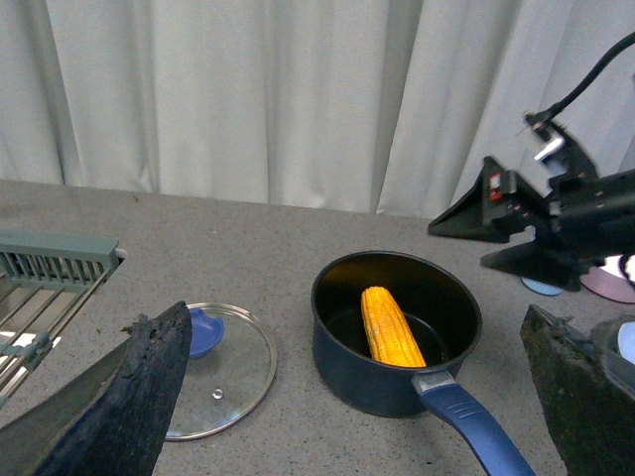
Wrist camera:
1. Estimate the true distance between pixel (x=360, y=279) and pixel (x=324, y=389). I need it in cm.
13.5 cm
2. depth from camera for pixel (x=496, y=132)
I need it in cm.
60.9 cm
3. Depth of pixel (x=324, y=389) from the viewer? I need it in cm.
40.6 cm
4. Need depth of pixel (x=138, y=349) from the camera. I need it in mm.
78 mm
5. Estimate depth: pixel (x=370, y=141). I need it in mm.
642 mm
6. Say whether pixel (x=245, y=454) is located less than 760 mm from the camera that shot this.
Yep
